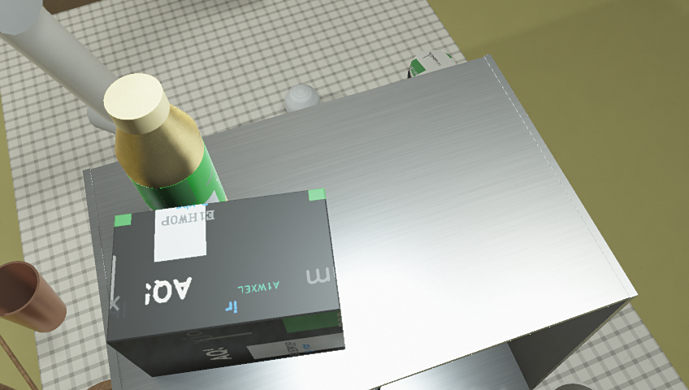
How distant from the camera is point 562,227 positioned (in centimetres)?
40.6

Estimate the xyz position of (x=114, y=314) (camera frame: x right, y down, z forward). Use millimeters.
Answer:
(-118, 61, 308)

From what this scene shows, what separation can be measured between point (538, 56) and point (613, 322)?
65.26 inches

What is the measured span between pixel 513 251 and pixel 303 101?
2.430ft

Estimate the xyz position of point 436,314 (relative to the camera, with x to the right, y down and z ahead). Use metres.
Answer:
(0.058, 0.076, 0.379)

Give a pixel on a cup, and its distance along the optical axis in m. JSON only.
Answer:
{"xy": [19, 292], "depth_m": 0.814}

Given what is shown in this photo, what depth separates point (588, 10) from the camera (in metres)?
2.48

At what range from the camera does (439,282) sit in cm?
39.0

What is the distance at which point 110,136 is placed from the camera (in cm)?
113.5

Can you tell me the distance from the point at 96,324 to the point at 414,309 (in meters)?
0.73

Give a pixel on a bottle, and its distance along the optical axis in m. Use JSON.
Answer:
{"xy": [160, 146], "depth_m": 0.322}

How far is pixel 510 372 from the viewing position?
0.62 m

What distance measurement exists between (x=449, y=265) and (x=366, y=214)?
6.6 cm

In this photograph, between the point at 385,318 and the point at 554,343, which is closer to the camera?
the point at 385,318

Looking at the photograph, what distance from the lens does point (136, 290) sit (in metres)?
0.31

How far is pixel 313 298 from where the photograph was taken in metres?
0.31

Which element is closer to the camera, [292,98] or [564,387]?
[564,387]

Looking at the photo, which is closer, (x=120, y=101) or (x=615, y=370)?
(x=120, y=101)

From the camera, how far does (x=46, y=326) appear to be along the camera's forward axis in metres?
0.81
